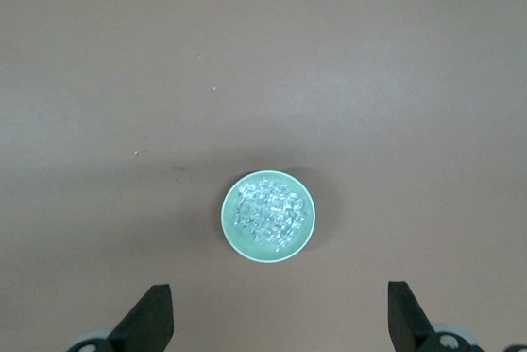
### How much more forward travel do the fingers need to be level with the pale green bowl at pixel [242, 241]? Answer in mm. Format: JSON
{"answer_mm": 366}

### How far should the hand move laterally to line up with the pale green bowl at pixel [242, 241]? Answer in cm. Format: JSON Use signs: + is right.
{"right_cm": -7.7}

